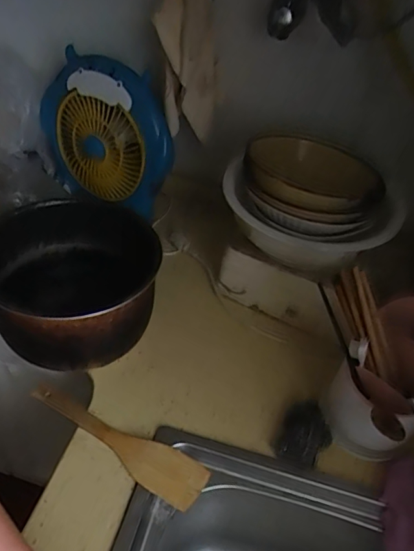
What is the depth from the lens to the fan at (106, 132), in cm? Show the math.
Opposite edges: (39, 112), (173, 158)
Real size across the line of sight ≈ 24.0 cm
Size in pixels = √((173 − 39)² + (158 − 112)²) = 142 px
Focal length ≈ 470 px
Distance = focal length × real size ÷ size in pixels = 470 × 24.0 ÷ 142 = 79.4 cm
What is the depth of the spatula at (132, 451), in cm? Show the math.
Opposite edges: (38, 387), (198, 493)
Real size across the line of sight ≈ 23.2 cm
Size in pixels = √((198 − 38)² + (493 − 387)²) = 192 px
Distance = focal length × real size ÷ size in pixels = 470 × 23.2 ÷ 192 = 56.8 cm
